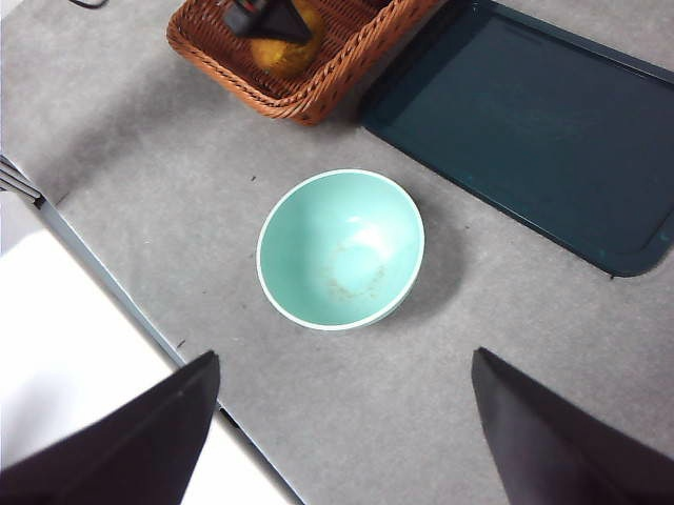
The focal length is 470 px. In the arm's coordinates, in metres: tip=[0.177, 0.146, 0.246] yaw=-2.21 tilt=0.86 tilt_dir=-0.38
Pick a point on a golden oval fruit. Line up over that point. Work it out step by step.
Golden oval fruit: at (286, 47)
Spot straight below the gripper: (440, 436)
Offset right in the picture ≈ -0.101 m
Offset up in the picture ≈ 0.317 m
Picture right, in the arm's axes = (cos(yaw), sin(yaw)) = (cos(-2.21), sin(-2.21)) = (-0.597, -0.803)
Picture up, in the arm's axes = (-sin(yaw), cos(yaw)) = (0.803, -0.597)
Move = offset right × picture right + offset up × picture up = -0.101 × (-0.597, -0.803) + 0.317 × (0.803, -0.597) = (0.315, -0.108) m
Goal = tip + move = (0.177, 0.146) + (0.315, -0.108) = (0.492, 0.038) m
Length of the move = √(0.315² + (-0.108)²) = 0.333 m
Lined up to begin with (within 0.02 m)? 0.333 ≥ 0.02, so no
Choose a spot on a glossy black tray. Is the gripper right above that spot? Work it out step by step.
Glossy black tray: at (527, 126)
Spot straight below the gripper: (440, 436)
Offset right in the picture ≈ 0.088 m
Offset up in the picture ≈ 0.229 m
Picture right, in the arm's axes = (cos(yaw), sin(yaw)) = (cos(-2.21), sin(-2.21)) = (-0.597, -0.803)
Picture up, in the arm's axes = (-sin(yaw), cos(yaw)) = (0.803, -0.597)
Move = offset right × picture right + offset up × picture up = 0.088 × (-0.597, -0.803) + 0.229 × (0.803, -0.597) = (0.131, -0.207) m
Goal = tip + move = (0.177, 0.146) + (0.131, -0.207) = (0.308, -0.061) m
Length of the move = √(0.131² + (-0.207)²) = 0.245 m
Lined up (within 0.02 m)? 0.245 ≥ 0.02, so no
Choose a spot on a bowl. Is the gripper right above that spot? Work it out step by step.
Bowl: at (339, 249)
Spot straight below the gripper: (440, 436)
Offset right in the picture ≈ -0.068 m
Offset up in the picture ≈ 0.141 m
Picture right, in the arm's axes = (cos(yaw), sin(yaw)) = (cos(-2.21), sin(-2.21)) = (-0.597, -0.803)
Picture up, in the arm's axes = (-sin(yaw), cos(yaw)) = (0.803, -0.597)
Move = offset right × picture right + offset up × picture up = -0.068 × (-0.597, -0.803) + 0.141 × (0.803, -0.597) = (0.154, -0.030) m
Goal = tip + move = (0.177, 0.146) + (0.154, -0.030) = (0.331, 0.116) m
Length of the move = √(0.154² + (-0.030)²) = 0.157 m
Lined up (within 0.02 m)? 0.157 ≥ 0.02, so no
